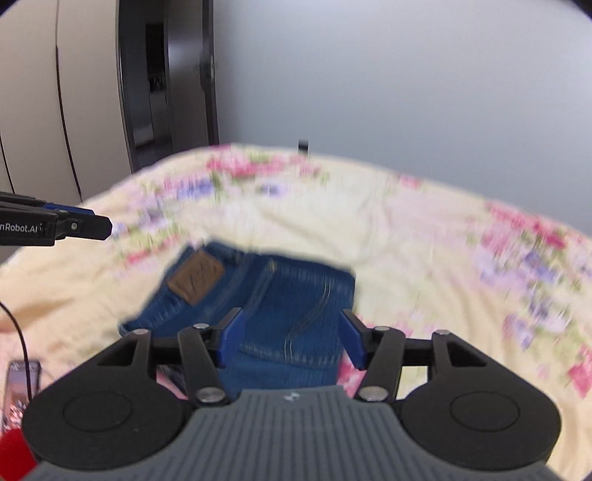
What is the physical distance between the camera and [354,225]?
536mm

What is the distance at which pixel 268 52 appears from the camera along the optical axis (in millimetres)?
1759

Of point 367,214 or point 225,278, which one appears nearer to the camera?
point 225,278

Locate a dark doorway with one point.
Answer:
(166,85)

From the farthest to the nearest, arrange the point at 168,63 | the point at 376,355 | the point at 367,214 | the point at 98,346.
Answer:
the point at 168,63, the point at 367,214, the point at 98,346, the point at 376,355

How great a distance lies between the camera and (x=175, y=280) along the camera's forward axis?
35.6cm

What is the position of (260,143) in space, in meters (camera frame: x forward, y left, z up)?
(2.233, 0.285, 0.900)

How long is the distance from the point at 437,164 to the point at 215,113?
1.686 meters

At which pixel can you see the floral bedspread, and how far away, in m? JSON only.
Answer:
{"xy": [425, 240], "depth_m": 0.497}

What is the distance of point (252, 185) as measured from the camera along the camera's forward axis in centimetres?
68.3

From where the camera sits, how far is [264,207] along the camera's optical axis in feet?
1.928

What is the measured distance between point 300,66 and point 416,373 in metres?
2.062

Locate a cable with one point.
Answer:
(25, 356)

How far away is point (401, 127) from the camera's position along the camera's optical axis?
5.196 feet

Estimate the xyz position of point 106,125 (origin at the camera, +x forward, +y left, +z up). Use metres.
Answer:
(1.324, 1.179, 0.778)

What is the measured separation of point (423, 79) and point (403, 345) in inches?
72.18

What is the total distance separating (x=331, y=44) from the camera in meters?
1.516

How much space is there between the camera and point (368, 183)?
71.5 cm

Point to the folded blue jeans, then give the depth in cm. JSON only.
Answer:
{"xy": [273, 296], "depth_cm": 34.8}

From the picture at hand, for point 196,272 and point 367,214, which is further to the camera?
point 367,214

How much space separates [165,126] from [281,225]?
4166 millimetres
